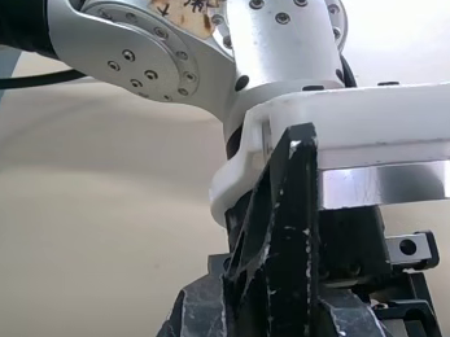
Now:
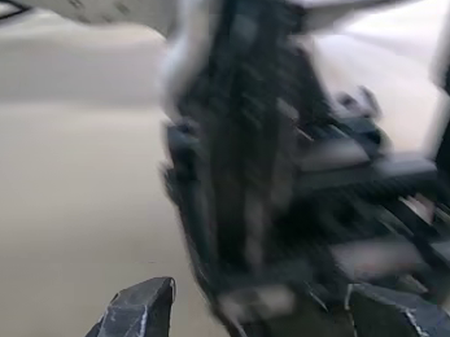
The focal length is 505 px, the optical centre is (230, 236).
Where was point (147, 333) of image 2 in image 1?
on the gripper
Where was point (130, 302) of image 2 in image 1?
on the gripper
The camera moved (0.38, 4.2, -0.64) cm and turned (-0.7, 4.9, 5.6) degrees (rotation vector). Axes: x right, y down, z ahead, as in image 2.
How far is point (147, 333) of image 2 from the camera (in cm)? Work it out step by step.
Match in image 1: it moves with the camera, so can't triangulate
Depth ≈ 7.3 cm
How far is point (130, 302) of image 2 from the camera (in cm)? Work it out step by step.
Match in image 1: it moves with the camera, so can't triangulate
Depth ≈ 7.9 cm
